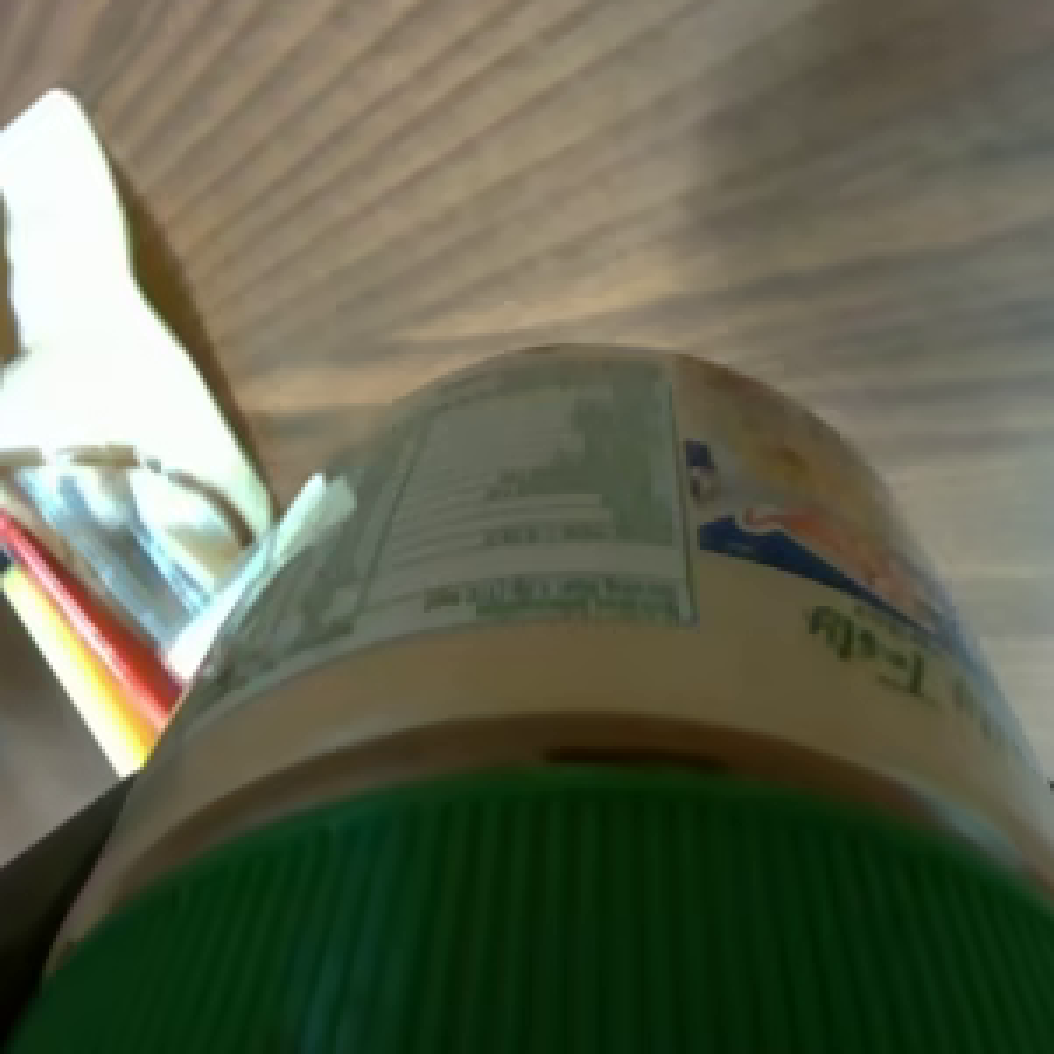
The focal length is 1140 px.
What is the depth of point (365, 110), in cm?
19.8
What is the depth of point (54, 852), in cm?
7.6
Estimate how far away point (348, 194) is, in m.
0.212
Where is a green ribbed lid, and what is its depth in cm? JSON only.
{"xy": [572, 908], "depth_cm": 5.2}
